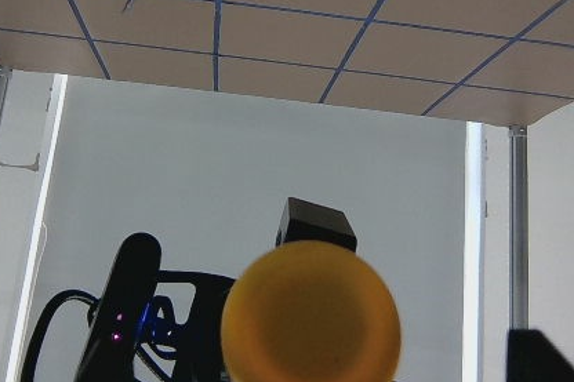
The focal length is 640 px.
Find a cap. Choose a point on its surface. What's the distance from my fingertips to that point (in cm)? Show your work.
Where the fingertips would meet: at (316, 351), depth ~ 16.0 cm
Cap: at (311, 334), depth ~ 16.6 cm
Forward = object depth - fingertip depth = 16.6 - 16.0 = 0.6 cm
Right of the fingertips ~ -0.1 cm
Down from the fingertips ~ -0.2 cm
Straight-line distance = sqrt(forward**2 + right**2 + down**2) = sqrt(0.6**2 + (-0.1)**2 + (-0.2)**2) = 0.6 cm
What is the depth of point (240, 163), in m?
2.462
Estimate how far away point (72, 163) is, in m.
2.448
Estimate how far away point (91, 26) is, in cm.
113.8
